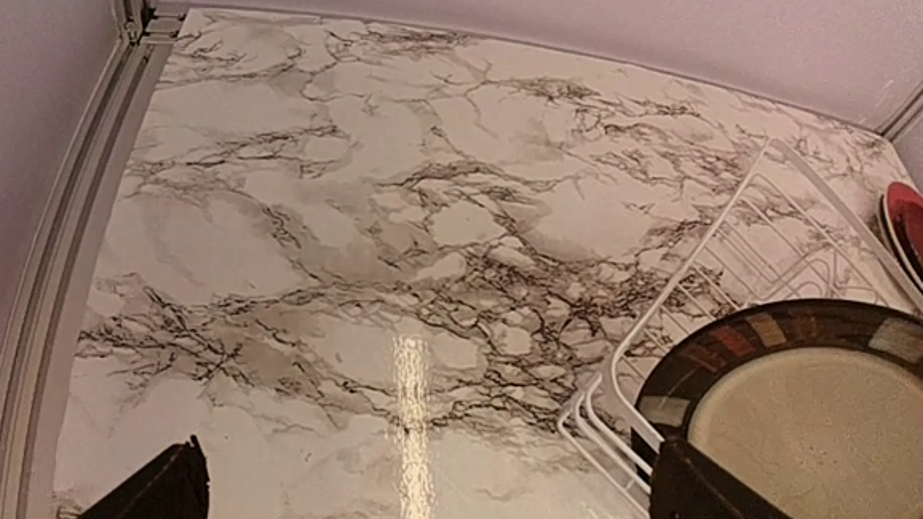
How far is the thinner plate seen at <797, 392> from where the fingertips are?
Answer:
My estimate: 0.219 m.
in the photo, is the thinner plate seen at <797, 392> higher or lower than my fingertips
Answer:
In the photo, the thinner plate seen at <797, 392> appears higher than the fingertips.
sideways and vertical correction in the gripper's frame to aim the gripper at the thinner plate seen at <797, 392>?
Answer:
Go 0.182 m to the right and 0.085 m down.
